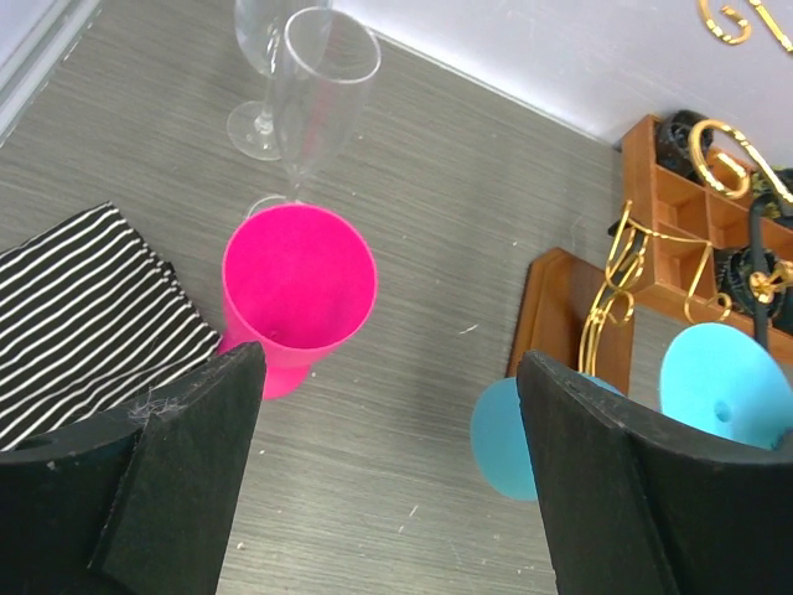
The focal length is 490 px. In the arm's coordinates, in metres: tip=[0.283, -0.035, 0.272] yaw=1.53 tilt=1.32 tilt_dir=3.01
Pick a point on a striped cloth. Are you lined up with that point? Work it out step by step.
Striped cloth: pixel (100, 325)
Spot straight below the gripper: (277, 450)
Offset right in the picture ~ -0.136 m
Offset up in the picture ~ 0.079 m
Picture right, in the arm's axes = (cos(yaw), sin(yaw)) = (cos(1.53), sin(1.53)) = (0.041, 0.999)
Picture up, in the arm's axes = (-sin(yaw), cos(yaw)) = (-0.999, 0.041)
Move = offset right * picture right + offset up * picture up = -0.136 * (0.041, 0.999) + 0.079 * (-0.999, 0.041) = (-0.084, -0.133) m
Target = tip + move = (0.283, -0.035) + (-0.084, -0.133) = (0.199, -0.168) m
Length of the move = sqrt((-0.084)**2 + (-0.133)**2) = 0.157 m
Lined up (within 0.02 m)? 0.157 >= 0.02, so no
